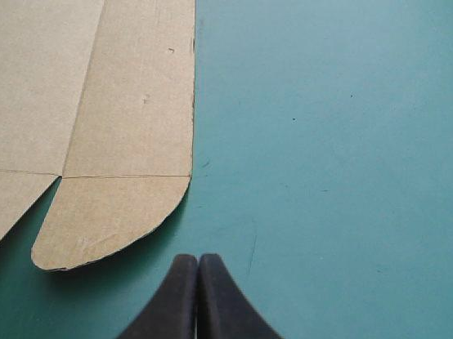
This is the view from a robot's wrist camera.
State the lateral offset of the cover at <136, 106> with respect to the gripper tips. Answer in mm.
Left: 49 mm.

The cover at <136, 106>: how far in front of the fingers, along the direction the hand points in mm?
Approximately 238 mm.

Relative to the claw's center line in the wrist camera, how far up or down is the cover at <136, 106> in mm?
Up: 8 mm.

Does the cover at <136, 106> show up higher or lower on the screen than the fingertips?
Higher.

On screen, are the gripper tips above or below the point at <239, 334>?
Above.

